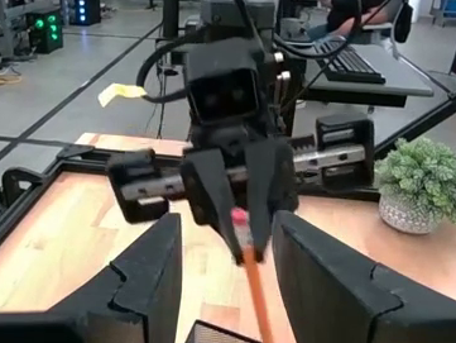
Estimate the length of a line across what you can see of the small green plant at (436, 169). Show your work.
True size ≈ 10.2 cm
Edges: (418, 207), (447, 147)
Apparent size = sqrt((447 - 418)^2 + (207 - 147)^2) = 67 px
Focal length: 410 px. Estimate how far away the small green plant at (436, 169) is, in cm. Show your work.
Depth = focal length * true size / apparent size = 410 * 10.2 / 67 = 62.4 cm
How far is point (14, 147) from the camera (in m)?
2.680
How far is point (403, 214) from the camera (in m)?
0.621
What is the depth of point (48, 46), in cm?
476.6
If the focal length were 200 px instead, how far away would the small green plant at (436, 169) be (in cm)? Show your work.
Depth = focal length * true size / apparent size = 200 * 10.2 / 67 = 30.4 cm
